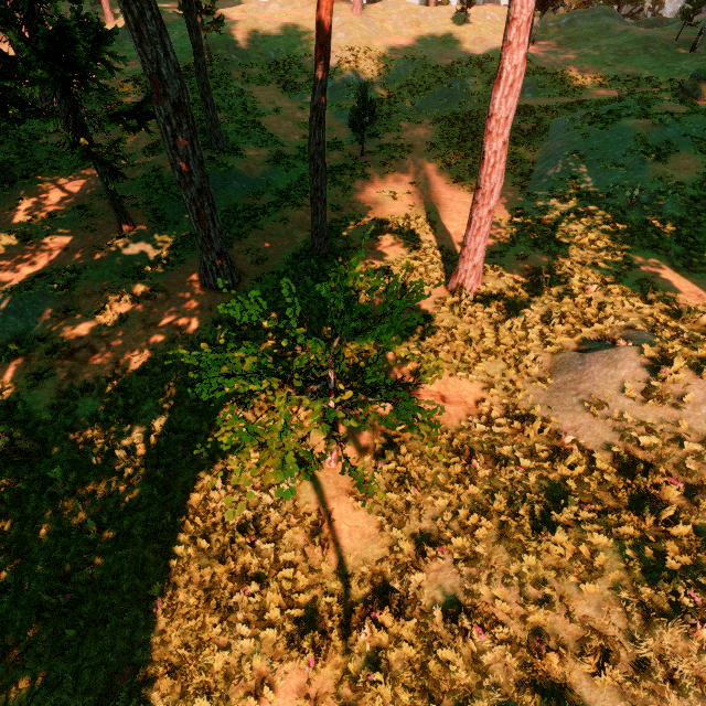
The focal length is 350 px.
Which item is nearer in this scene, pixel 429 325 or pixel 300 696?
pixel 300 696

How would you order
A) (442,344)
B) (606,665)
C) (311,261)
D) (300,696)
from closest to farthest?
1. (606,665)
2. (300,696)
3. (442,344)
4. (311,261)

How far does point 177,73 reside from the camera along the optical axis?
8.61 metres

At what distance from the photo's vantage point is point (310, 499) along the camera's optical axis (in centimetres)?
793

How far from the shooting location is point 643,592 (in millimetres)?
5211

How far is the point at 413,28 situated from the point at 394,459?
4486cm

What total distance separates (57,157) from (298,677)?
2347 cm

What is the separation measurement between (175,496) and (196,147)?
30.3 ft

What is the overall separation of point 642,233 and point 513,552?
13420 mm

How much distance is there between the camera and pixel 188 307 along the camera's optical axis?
12.2 metres

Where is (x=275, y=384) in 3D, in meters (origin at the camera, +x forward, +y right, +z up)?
(5.32, -1.17, -0.47)

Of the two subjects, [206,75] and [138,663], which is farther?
[206,75]

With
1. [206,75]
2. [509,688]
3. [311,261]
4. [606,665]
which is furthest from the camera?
[206,75]

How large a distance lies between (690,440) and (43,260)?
1994 centimetres

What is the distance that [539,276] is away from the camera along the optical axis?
1185 cm

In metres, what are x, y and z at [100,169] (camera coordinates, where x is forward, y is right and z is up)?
(10.96, -7.83, 5.70)

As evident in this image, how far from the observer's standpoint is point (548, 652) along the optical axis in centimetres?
531

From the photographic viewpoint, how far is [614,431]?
303 inches

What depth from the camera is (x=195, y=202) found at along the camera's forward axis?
10.8 metres

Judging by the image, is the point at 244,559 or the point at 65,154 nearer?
the point at 244,559

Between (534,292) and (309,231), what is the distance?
9549mm

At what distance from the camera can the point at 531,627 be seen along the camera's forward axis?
17.9 ft

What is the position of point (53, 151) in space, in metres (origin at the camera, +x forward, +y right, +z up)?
(17.72, -15.03, 10.11)
